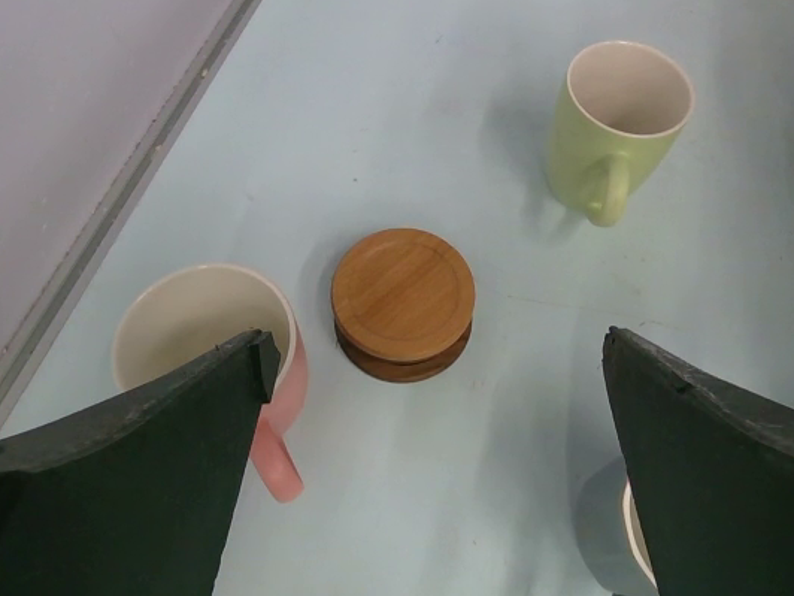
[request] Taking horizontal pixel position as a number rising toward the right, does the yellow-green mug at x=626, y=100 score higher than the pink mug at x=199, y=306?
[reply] yes
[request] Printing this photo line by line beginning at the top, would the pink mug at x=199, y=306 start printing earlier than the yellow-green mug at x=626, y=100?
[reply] no
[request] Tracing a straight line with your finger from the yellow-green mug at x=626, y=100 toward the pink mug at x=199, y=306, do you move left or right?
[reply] left
